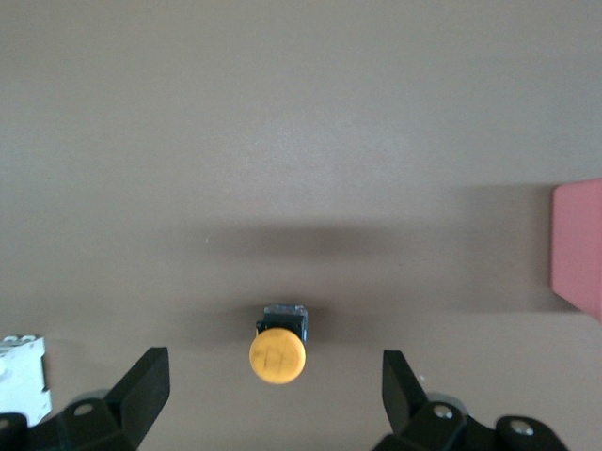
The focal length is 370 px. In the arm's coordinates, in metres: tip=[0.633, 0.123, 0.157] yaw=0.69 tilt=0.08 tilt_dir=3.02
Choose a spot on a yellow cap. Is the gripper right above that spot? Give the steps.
Yellow cap: pixel (277, 355)
Going straight down, the gripper lands at: (299, 283)
Error right in the picture: about -0.011 m
Error up in the picture: about -0.035 m
Picture right, in the arm's axes = (cos(yaw), sin(yaw)) = (cos(0.69), sin(0.69)) = (0.771, 0.637)
Picture up, in the arm's axes = (-sin(yaw), cos(yaw)) = (-0.637, 0.771)
Move = error right * picture right + error up * picture up = -0.011 * (0.771, 0.637) + (-0.035) * (-0.637, 0.771) = (0.014, -0.034) m
New position = tip + move = (0.633, 0.123) + (0.014, -0.034) = (0.647, 0.089) m
Length of the move = sqrt(0.014^2 + (-0.034)^2) = 0.037 m
Lined up (within 0.02 m)? 0.037 >= 0.02, so no
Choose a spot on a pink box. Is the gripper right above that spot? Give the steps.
Pink box: pixel (578, 252)
Going straight down, the gripper lands at: (299, 283)
Error right in the picture: about 0.214 m
Error up in the picture: about 0.030 m
Picture right, in the arm's axes = (cos(yaw), sin(yaw)) = (cos(0.69), sin(0.69)) = (0.771, 0.637)
Picture up, in the arm's axes = (-sin(yaw), cos(yaw)) = (-0.637, 0.771)
Move = error right * picture right + error up * picture up = 0.214 * (0.771, 0.637) + 0.030 * (-0.637, 0.771) = (0.146, 0.159) m
New position = tip + move = (0.633, 0.123) + (0.146, 0.159) = (0.779, 0.282) m
Length of the move = sqrt(0.146^2 + 0.159^2) = 0.216 m
Lined up (within 0.02 m)? 0.216 >= 0.02, so no
